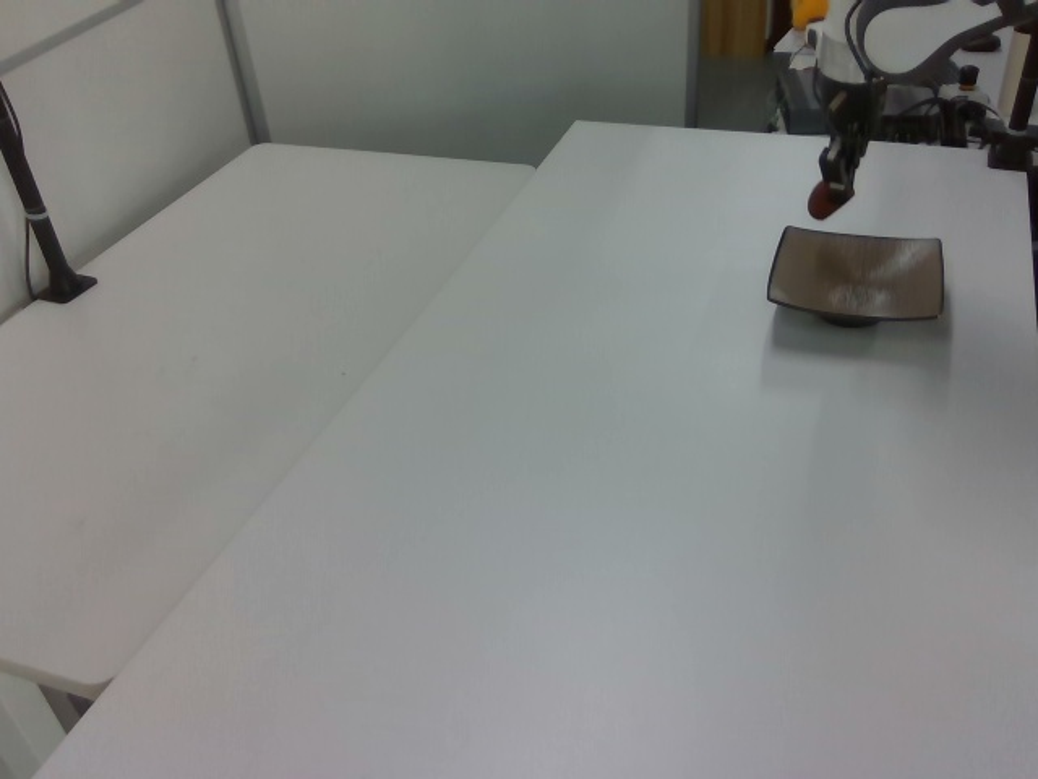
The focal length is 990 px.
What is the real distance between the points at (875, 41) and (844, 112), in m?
0.184
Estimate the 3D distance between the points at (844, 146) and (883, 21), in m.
0.237
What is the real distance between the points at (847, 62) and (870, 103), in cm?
6.6
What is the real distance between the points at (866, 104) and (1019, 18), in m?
0.253
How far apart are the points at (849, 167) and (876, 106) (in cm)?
9.2
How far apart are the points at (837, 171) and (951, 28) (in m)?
0.275
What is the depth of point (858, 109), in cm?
118.9
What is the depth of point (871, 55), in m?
1.030
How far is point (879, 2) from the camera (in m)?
1.009
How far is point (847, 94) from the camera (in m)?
1.187
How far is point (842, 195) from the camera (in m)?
1.300
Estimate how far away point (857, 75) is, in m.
1.153
